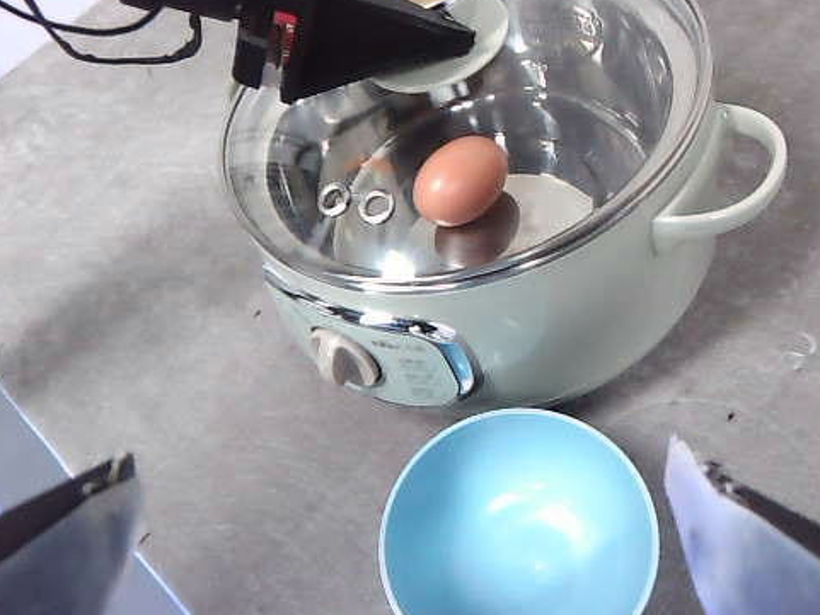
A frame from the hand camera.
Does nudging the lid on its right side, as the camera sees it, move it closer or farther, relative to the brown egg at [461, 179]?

closer

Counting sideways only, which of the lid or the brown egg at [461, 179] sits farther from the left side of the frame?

the lid

